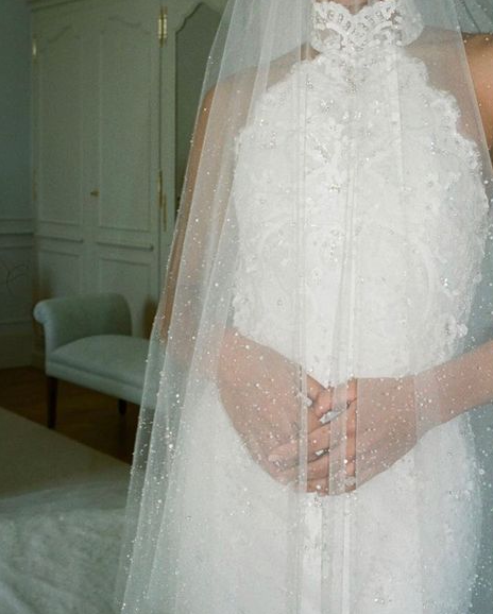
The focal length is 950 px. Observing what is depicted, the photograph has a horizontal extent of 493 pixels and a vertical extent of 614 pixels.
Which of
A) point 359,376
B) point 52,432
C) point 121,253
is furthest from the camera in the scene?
point 121,253

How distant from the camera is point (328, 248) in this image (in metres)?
1.01

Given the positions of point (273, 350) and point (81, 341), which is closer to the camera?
point (273, 350)

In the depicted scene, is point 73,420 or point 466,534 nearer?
point 466,534

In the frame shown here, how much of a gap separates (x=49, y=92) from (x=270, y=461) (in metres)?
4.83

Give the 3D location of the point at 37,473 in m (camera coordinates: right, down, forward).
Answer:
(-0.75, 0.60, 3.54)

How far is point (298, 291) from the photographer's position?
1.00 m

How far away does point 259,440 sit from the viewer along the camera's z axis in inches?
40.4

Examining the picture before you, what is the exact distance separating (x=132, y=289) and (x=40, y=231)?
0.96 metres

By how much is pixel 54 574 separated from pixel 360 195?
1042 mm

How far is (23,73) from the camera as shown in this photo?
18.1ft

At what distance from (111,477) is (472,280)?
2.51 m

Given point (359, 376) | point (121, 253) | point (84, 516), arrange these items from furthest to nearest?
point (121, 253) > point (84, 516) > point (359, 376)

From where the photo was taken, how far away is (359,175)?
99 centimetres

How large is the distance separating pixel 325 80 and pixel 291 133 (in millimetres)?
71

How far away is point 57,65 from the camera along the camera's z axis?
5.36m

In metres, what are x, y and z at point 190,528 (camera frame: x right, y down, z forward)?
(-0.06, 0.24, 1.07)

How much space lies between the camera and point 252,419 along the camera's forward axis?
1.03 meters

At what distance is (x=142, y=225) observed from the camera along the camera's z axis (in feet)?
15.9

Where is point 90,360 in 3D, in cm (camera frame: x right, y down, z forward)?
(-65, 22, 403)

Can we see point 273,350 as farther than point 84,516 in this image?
No

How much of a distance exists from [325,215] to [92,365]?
10.1ft

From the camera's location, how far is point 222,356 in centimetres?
105
